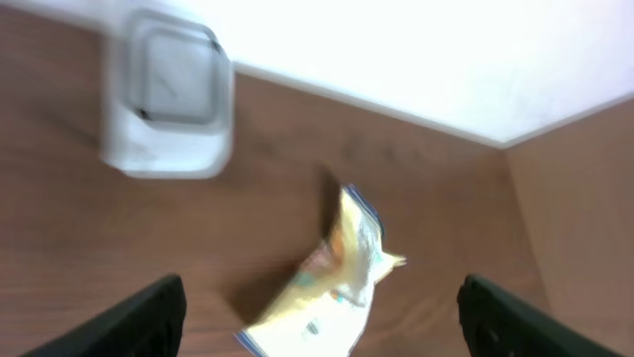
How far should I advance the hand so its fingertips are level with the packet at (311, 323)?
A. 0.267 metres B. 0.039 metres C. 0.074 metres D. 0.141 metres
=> D. 0.141 metres
